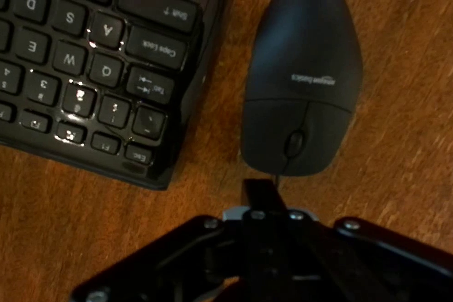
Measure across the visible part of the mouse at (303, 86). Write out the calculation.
Real size ≈ 6.0 cm
Edges: (247, 80), (359, 93)
Size in pixels = sqrt((359 - 247)^2 + (93 - 80)^2) = 113 px
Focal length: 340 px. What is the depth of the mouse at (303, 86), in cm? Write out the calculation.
Distance = focal length * real size / size in pixels = 340 * 6.0 / 113 = 18.1 cm
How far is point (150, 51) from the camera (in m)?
0.17
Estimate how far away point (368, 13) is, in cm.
18.7
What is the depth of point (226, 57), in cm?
19.2
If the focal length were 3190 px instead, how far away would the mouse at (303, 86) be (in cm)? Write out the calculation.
Distance = focal length * real size / size in pixels = 3190 * 6.0 / 113 = 169.4 cm
